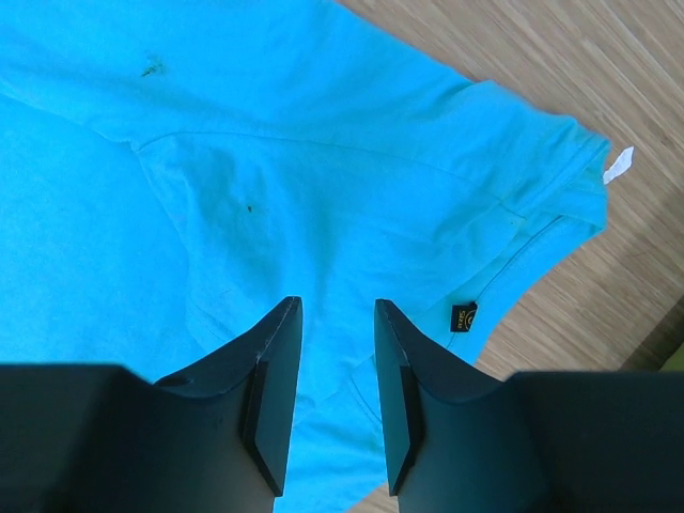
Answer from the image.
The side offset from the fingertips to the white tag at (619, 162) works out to 0.165 metres to the right.
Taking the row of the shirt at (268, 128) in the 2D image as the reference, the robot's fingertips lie below it.
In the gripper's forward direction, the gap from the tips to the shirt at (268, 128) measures 0.100 metres.
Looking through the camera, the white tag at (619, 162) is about 0.245 metres away.
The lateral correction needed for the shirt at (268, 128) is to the left.
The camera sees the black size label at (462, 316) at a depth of 0.243 metres.
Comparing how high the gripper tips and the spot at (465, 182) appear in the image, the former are lower.
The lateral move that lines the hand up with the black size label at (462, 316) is 0.071 metres to the right.
